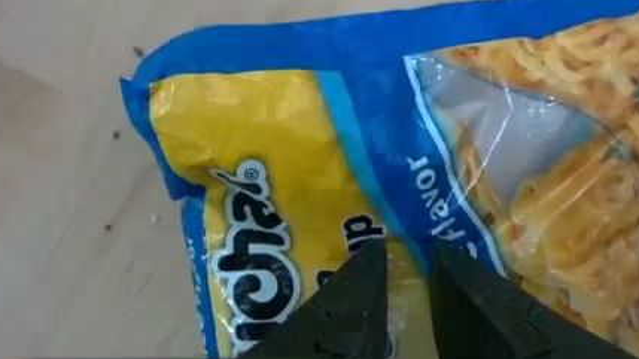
How far from the camera would you say the blue-and-yellow Maruchan packet seen at 539,203 is? Round it.
approximately 0.10 m
Looking at this frame, should the TCP go left to align with the blue-and-yellow Maruchan packet seen at 539,203? Yes or no?
no
up or down in the picture so the gripper points at the blue-and-yellow Maruchan packet seen at 539,203
up
